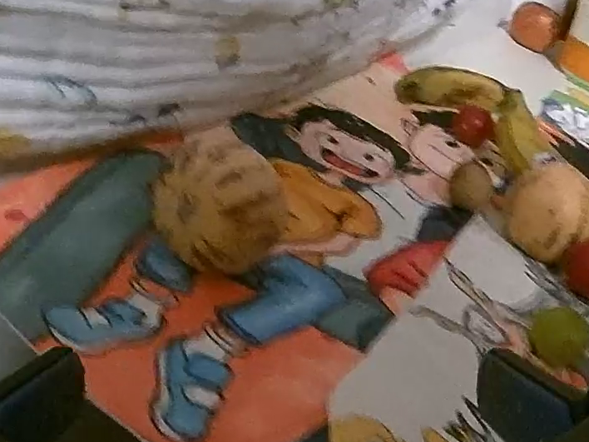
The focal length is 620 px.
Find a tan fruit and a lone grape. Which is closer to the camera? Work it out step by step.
Tan fruit: pixel (221, 211), depth ≈ 21.5 cm
Lone grape: pixel (560, 335), depth ≈ 23.9 cm
Depths: 21.5 < 23.9
Closer: tan fruit
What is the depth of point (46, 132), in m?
0.22
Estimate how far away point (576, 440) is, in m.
0.08
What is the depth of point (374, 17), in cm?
37.0
